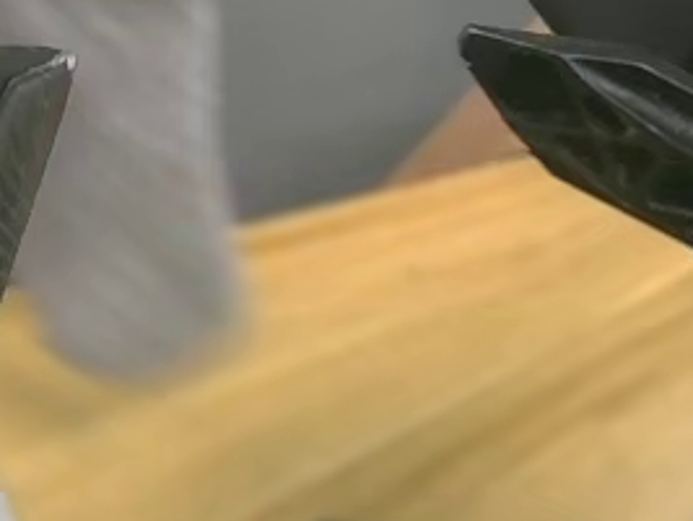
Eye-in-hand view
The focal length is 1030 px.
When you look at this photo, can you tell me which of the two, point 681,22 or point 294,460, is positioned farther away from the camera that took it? point 294,460
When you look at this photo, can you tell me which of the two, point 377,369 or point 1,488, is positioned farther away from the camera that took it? point 377,369
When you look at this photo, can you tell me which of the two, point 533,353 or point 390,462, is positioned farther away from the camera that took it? point 533,353
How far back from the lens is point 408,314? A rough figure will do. 415 millimeters
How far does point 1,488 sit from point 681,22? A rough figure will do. 236 millimeters
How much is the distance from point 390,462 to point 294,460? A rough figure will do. 34 millimeters
